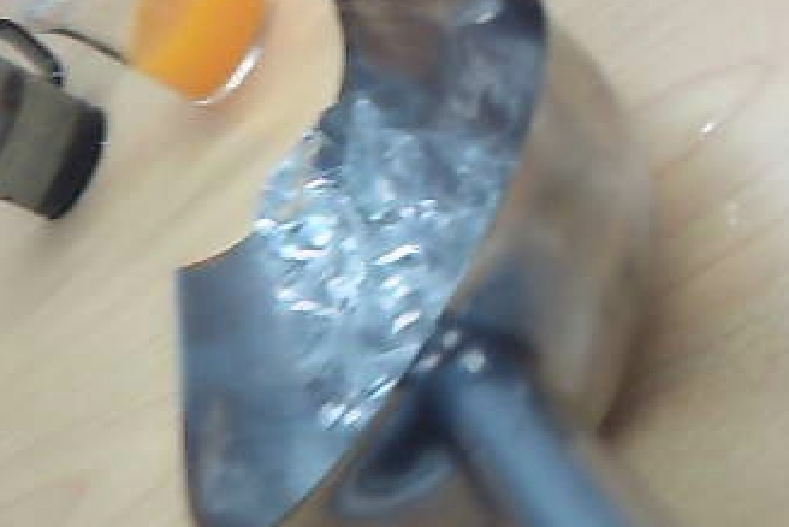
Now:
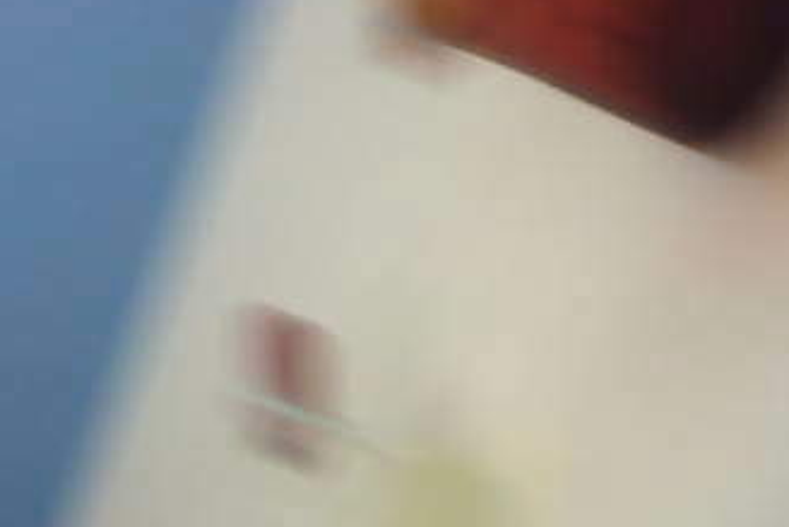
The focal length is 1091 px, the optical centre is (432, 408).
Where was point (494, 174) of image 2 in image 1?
out of view
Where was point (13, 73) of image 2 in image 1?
out of view
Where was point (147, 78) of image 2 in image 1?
out of view
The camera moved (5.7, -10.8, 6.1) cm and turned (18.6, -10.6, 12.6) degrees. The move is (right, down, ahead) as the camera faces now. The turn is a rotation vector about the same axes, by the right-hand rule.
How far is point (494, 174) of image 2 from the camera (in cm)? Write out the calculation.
Same point in image 1: out of view, so can't triangulate
Depth by eye ≈ 28.8 cm
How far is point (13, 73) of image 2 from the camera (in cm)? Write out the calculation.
Same point in image 1: out of view, so can't triangulate
Depth by eye ≈ 156.8 cm
